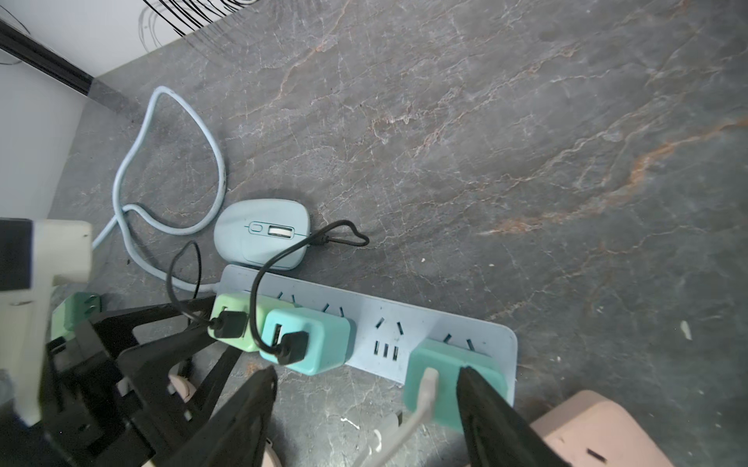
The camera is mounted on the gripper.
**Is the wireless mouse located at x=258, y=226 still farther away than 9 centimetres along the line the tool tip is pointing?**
Yes.

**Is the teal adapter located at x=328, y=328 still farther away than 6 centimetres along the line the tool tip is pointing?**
No.

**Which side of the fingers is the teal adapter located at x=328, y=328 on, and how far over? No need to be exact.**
0.02 metres left.

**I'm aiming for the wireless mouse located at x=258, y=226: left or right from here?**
Going by the photo, left.

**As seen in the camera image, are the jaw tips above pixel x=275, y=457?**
Yes.

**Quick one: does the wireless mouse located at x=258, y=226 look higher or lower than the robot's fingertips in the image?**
In the image, the wireless mouse located at x=258, y=226 appears higher than the robot's fingertips.

